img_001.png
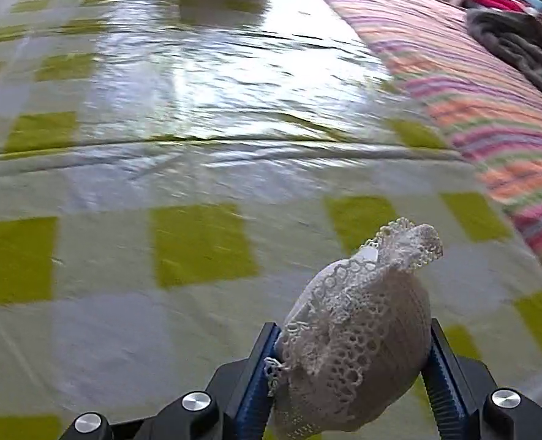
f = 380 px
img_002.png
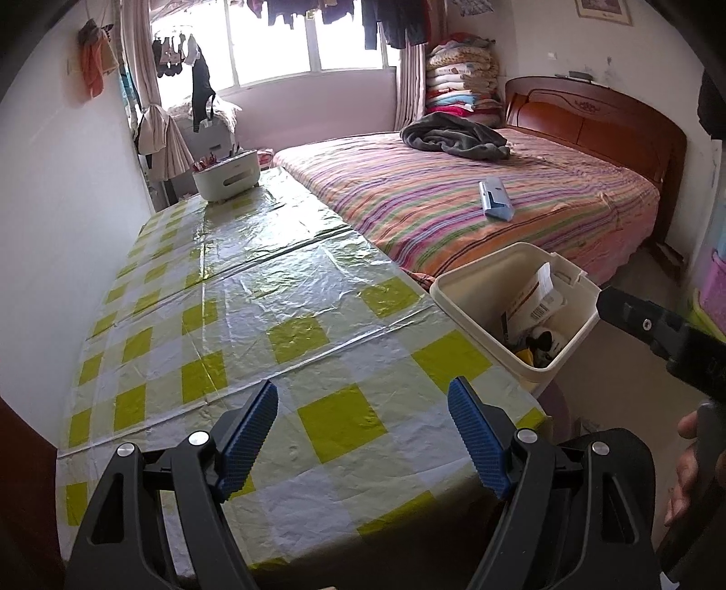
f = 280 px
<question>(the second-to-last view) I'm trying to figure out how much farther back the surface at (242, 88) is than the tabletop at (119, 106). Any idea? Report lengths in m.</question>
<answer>About 0.059 m.</answer>
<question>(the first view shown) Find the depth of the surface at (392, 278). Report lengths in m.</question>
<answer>About 0.085 m.</answer>
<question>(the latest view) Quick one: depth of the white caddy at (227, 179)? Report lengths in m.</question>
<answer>About 0.679 m.</answer>
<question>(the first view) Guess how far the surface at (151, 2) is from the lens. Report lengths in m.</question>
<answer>About 0.459 m.</answer>
